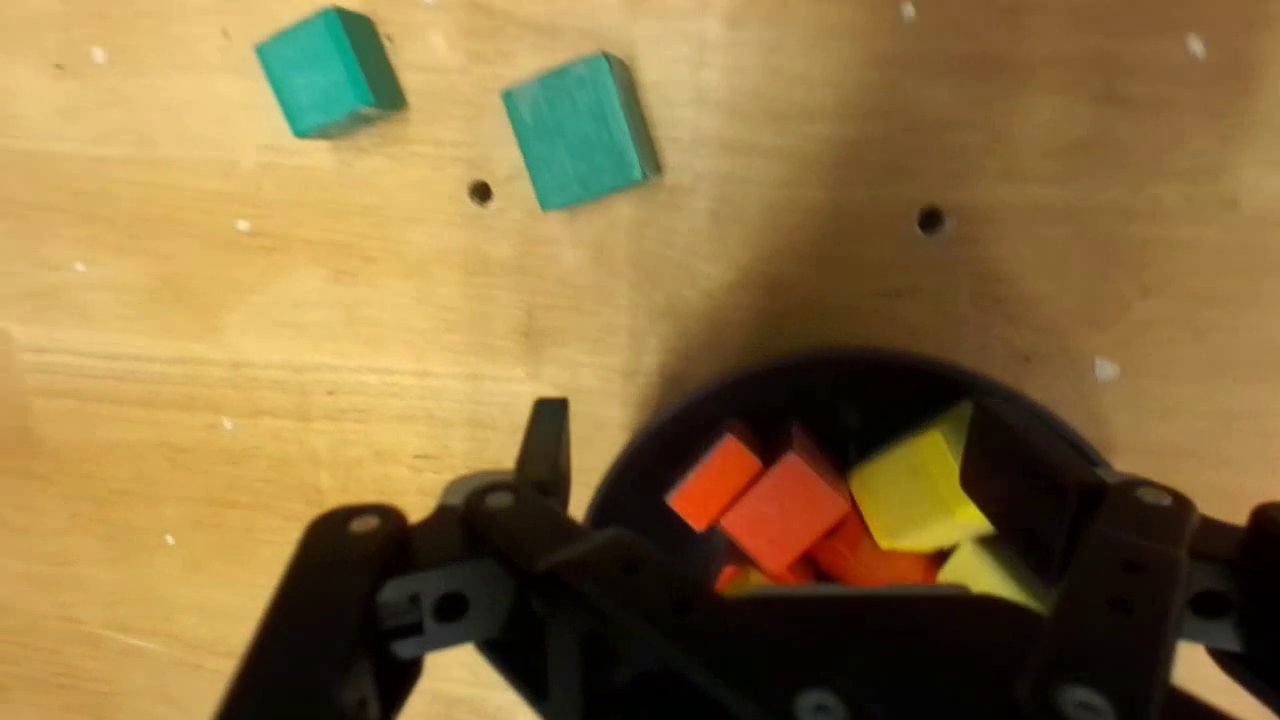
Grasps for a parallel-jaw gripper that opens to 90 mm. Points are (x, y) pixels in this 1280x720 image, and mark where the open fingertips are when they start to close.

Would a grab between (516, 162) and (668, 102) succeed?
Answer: Yes

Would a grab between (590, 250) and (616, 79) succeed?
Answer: No

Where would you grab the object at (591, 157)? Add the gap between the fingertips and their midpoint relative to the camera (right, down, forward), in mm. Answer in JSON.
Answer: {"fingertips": [[514, 166], [673, 105]], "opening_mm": 60, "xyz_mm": [-18, -78, 252]}

